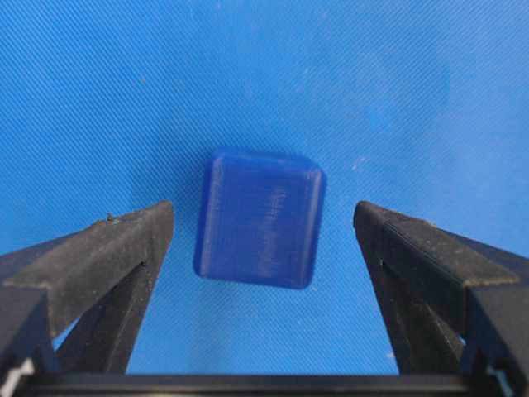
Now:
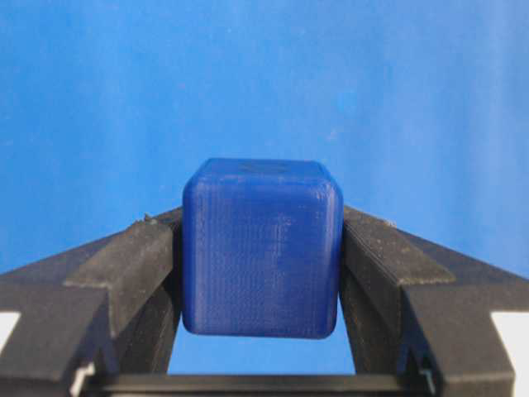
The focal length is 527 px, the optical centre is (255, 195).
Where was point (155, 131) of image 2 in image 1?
[104, 140]
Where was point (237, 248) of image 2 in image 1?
moved
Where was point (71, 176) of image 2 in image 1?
out of view
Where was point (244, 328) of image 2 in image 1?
moved
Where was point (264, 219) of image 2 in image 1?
moved
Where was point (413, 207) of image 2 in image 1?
hidden
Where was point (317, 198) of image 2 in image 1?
moved
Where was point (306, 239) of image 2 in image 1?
moved
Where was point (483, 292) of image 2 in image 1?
on the gripper
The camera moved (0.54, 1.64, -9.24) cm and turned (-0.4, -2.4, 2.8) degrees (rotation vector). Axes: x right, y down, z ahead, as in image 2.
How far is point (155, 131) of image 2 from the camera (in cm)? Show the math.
Match in image 1: (104, 140)
Lens distortion: small
Corrected for the turn = (104, 140) rotated by (0.4, 2.4, -2.8) degrees = (125, 144)
Disparity in x = 125 − 155 = -30 px
Pixels from centre = 125 − 255 = -130 px
Depth = (focal length × move right − pixels from centre × move ahead) / disparity = (527 × 0.54 − (-130) × (-9.24)) / (-30) = (284.58 − 1201.2) / (-30) = -916.62 / (-30) = 30.6 cm
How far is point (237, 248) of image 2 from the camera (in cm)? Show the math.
Match in image 1: it moved, so can't triangulate
Estimated depth ≈ 12.3 cm
